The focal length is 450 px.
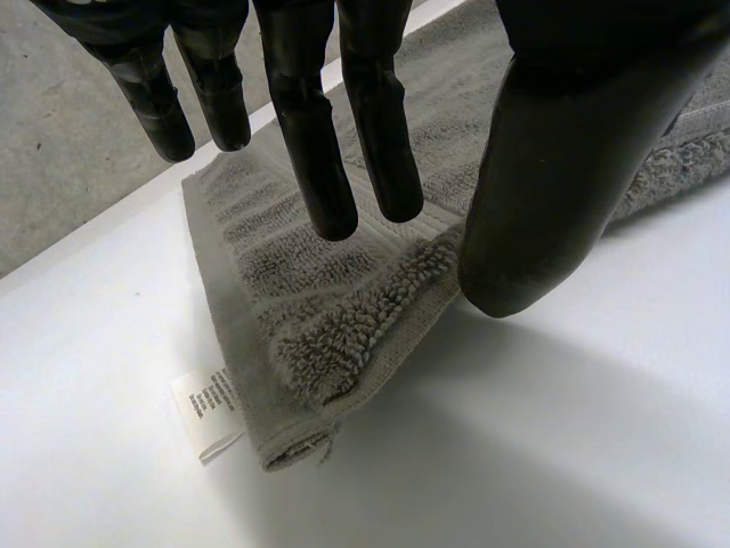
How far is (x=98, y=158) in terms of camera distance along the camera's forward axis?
0.57 meters

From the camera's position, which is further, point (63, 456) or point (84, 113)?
point (84, 113)

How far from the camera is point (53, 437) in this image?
0.594 ft

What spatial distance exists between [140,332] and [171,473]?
0.10 meters

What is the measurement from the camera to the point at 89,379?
0.673ft

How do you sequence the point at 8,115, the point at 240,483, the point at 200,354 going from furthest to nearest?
the point at 8,115 > the point at 200,354 > the point at 240,483

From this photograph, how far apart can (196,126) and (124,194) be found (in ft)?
0.45

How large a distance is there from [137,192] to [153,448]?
1.683 feet

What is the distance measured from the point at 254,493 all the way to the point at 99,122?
589 millimetres

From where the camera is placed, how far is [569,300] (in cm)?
14.3

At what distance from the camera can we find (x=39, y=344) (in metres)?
0.26

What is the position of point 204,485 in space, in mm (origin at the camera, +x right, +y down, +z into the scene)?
(-50, 64, 137)

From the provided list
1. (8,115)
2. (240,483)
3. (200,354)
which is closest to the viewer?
(240,483)

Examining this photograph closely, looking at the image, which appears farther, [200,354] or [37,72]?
[37,72]

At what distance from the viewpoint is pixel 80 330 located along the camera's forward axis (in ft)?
0.82

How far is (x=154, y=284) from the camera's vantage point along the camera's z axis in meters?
0.26

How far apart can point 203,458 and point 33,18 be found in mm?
597

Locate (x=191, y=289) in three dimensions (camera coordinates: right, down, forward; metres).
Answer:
(-0.094, 0.006, 0.239)

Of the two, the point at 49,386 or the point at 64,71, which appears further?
the point at 64,71

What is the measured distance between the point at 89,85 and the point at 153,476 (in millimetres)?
570

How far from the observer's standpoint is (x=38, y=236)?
546 mm

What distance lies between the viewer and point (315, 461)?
5.10 inches

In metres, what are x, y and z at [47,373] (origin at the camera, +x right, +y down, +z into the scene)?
(-0.162, 0.049, 0.225)
